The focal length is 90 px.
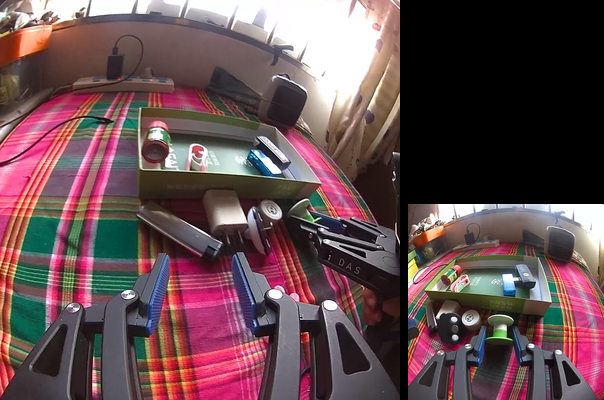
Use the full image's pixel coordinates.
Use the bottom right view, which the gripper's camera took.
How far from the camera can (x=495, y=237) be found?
438mm

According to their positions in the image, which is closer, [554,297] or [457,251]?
[554,297]

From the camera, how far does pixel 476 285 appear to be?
194mm

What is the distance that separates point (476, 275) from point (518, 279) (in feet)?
0.34

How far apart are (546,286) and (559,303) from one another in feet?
0.16

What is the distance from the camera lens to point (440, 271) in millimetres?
271

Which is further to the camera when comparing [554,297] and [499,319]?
[554,297]

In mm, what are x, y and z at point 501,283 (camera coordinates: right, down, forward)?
(-9, -38, 193)

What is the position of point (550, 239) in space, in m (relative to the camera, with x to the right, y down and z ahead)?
(0.160, -0.216, 0.243)

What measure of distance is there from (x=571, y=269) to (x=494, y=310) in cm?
30.4

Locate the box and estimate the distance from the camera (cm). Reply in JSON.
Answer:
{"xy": [506, 305], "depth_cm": 13.5}

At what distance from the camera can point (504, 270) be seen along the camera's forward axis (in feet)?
0.75

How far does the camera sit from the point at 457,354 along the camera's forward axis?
0.199ft

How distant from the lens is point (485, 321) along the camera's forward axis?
0.458 feet

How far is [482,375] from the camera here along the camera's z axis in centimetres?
8.7

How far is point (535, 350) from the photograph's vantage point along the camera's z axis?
0.07 metres

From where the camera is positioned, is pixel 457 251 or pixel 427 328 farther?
pixel 457 251
